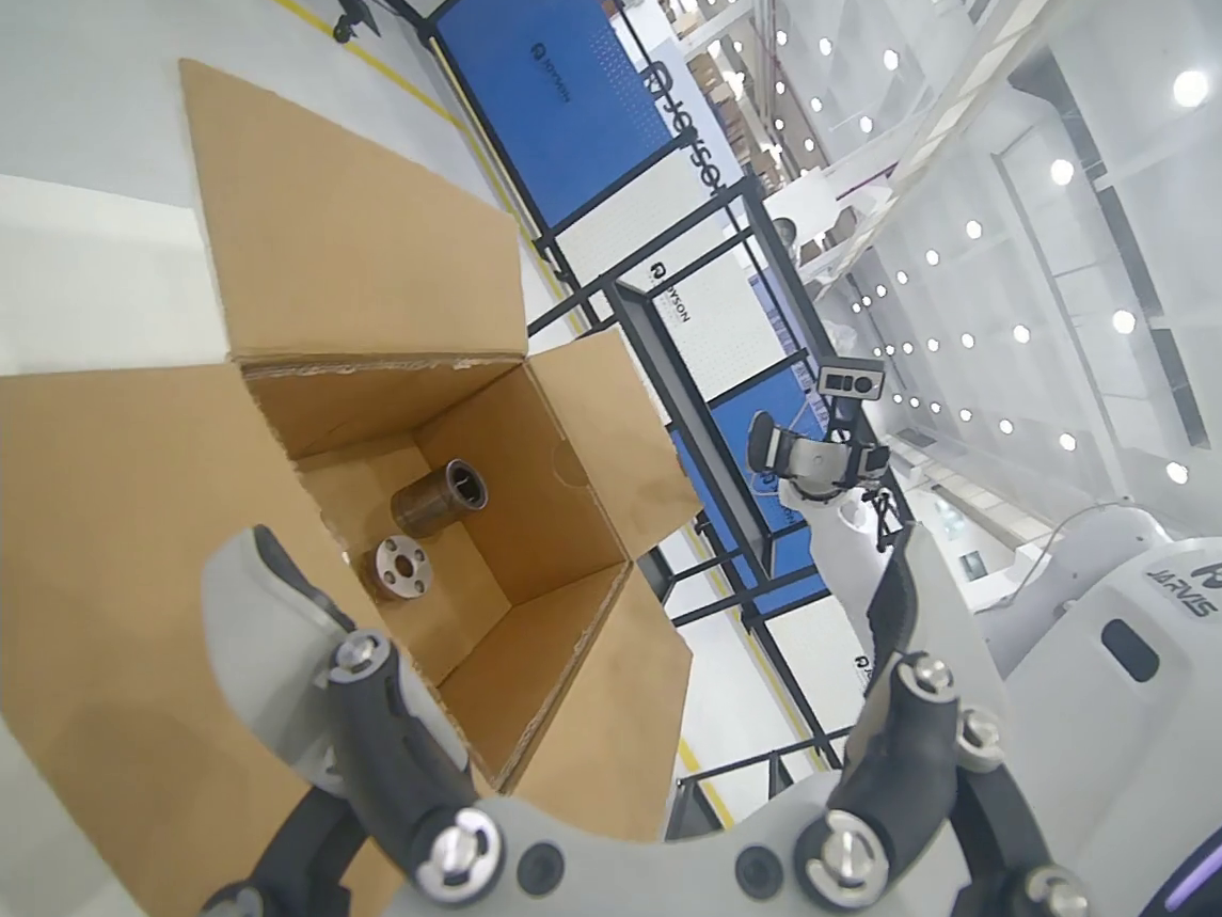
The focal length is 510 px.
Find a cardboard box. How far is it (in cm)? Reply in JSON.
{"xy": [367, 283], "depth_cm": 28.3}
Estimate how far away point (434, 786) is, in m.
0.066
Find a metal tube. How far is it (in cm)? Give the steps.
Pixel: (453, 490)
Opposite edges: (396, 523), (480, 476)
Span in the image = √((480 - 396)² + (523 - 476)²) = 96 px
Physical span ≈ 8.7 cm
Distance = focal length × physical span / span in the image = 510 × 8.7 / 96 = 46.2 cm
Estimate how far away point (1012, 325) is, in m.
5.735
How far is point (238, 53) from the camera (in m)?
1.409
